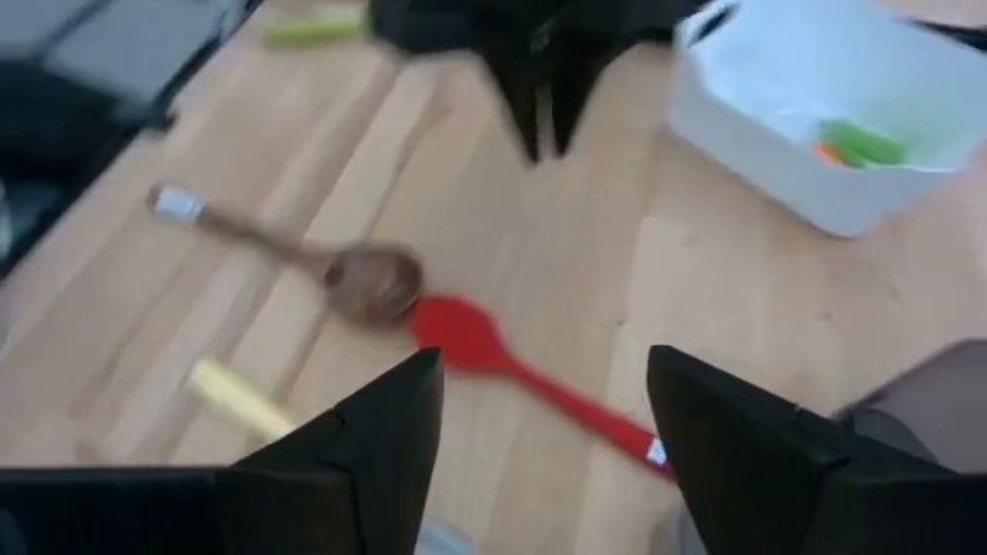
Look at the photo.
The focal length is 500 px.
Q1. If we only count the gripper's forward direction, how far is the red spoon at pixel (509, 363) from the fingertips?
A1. Close to 17.1 cm.

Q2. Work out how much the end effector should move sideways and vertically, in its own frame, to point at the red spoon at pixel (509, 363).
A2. Move 0.3 cm left and 9.8 cm down.

